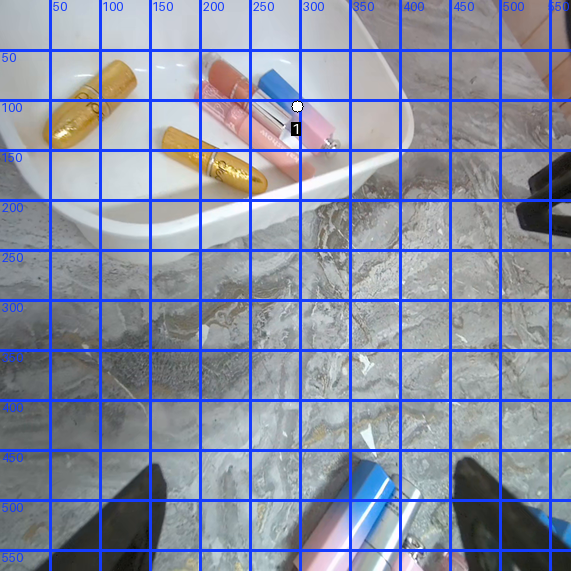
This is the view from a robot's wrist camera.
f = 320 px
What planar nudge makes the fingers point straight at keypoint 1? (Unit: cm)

left: 1.0 centimeters / up: 9.6 centimeters

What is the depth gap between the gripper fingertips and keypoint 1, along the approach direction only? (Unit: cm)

about 23.2 centimeters

